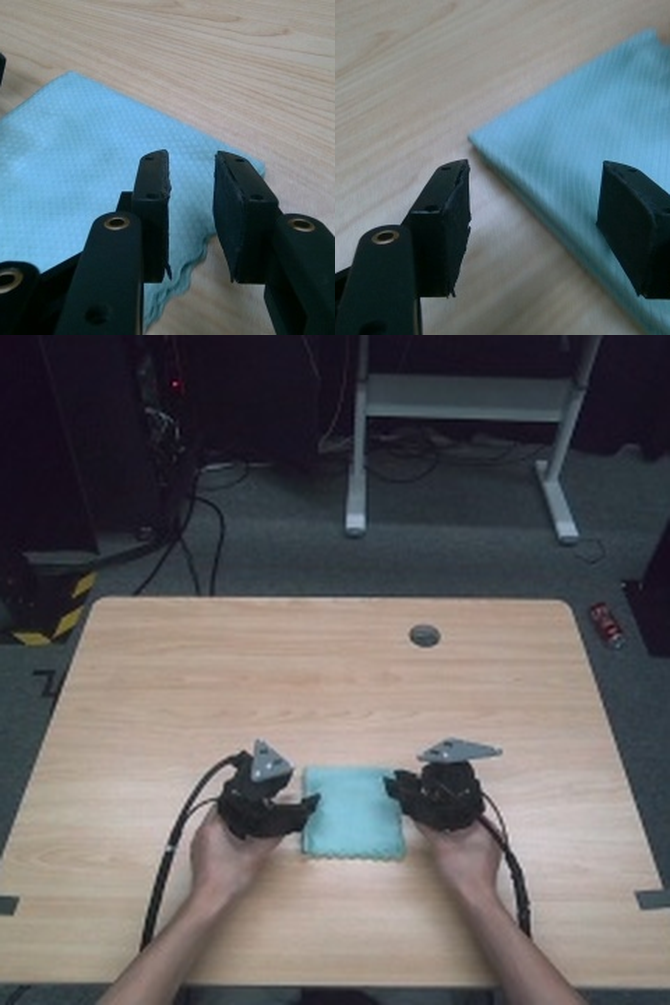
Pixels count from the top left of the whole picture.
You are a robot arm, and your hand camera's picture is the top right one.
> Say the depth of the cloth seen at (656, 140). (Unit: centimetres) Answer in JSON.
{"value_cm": 14.3}
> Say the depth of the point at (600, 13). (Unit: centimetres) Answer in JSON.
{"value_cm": 19.5}
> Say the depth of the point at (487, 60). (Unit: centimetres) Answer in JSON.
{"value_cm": 17.0}
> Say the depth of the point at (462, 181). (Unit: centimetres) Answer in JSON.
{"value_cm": 8.9}
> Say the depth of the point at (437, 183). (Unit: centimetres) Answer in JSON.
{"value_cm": 8.5}
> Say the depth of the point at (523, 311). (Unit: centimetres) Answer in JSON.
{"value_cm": 10.7}
